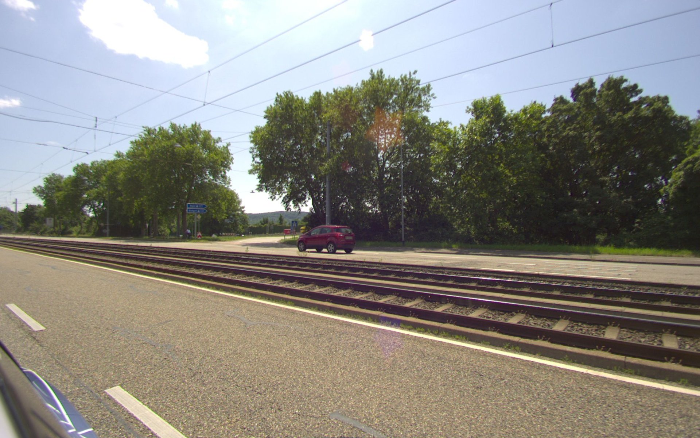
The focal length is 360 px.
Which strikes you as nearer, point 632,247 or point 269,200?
point 632,247

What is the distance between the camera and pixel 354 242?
795 inches

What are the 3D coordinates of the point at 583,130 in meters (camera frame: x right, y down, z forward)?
(19.16, -6.75, 29.11)

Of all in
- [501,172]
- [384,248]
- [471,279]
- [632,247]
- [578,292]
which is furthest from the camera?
[384,248]

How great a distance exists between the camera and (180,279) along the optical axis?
11.6 m

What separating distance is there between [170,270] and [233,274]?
12.6 ft

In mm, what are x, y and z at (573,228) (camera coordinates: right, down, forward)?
(15912, 712, 25282)

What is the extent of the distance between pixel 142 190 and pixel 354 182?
43.6 m

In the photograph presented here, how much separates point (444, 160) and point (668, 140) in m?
14.2

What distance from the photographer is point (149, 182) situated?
172 feet

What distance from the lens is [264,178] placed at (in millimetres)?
41129

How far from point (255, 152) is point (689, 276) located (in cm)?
3680

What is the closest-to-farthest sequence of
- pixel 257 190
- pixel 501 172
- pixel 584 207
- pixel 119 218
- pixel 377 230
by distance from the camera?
1. pixel 584 207
2. pixel 501 172
3. pixel 377 230
4. pixel 257 190
5. pixel 119 218

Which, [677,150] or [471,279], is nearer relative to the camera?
[471,279]

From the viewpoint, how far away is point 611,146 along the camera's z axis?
25.6 metres

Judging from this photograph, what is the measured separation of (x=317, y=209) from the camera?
40.7 meters

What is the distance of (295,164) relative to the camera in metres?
41.6

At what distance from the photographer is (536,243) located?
2541 centimetres

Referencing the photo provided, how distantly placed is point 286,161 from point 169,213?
24710mm

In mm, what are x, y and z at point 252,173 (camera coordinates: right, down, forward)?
(-11672, -5418, 45906)

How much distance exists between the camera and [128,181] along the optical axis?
5706 cm

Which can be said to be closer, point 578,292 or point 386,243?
point 578,292

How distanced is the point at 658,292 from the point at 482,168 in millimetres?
17624
